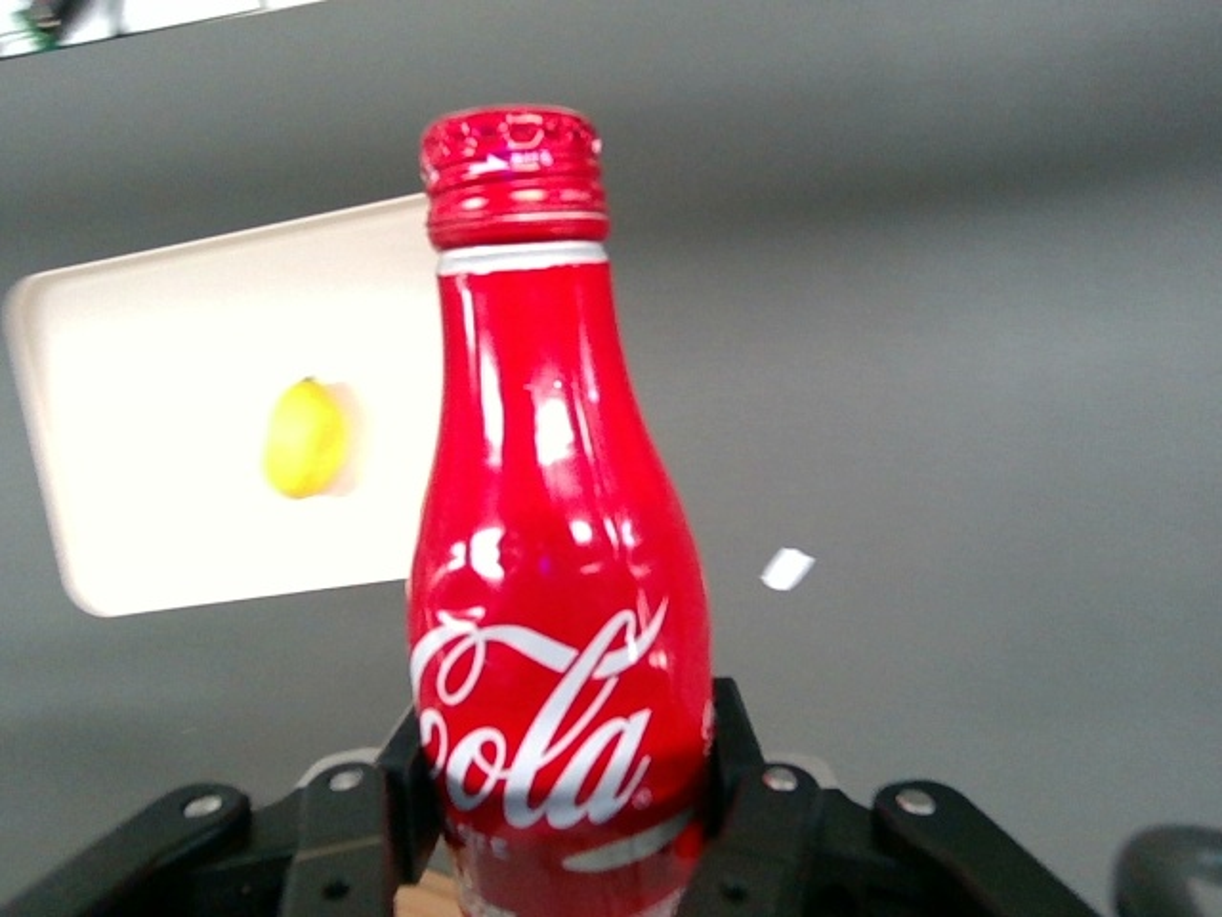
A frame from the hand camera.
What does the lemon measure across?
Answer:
5.3 cm
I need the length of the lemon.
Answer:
8.0 cm
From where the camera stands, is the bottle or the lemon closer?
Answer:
the bottle
